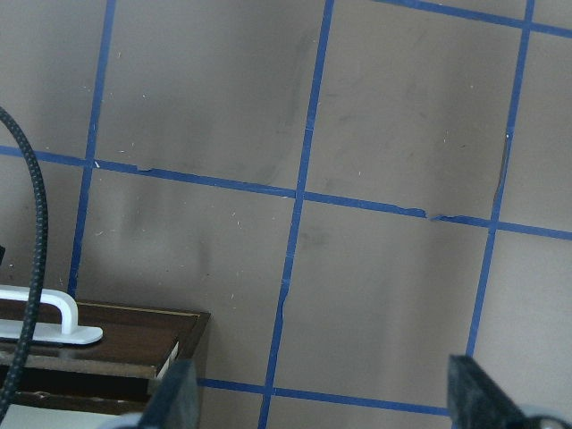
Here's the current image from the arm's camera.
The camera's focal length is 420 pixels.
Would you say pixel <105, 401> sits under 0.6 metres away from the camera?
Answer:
yes
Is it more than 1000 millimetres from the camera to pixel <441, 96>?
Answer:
no
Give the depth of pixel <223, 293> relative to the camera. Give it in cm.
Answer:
49.3 centimetres
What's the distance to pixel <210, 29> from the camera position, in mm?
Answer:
472 millimetres
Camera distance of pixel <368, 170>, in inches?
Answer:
19.4 inches
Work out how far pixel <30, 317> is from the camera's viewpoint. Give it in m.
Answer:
0.279 metres
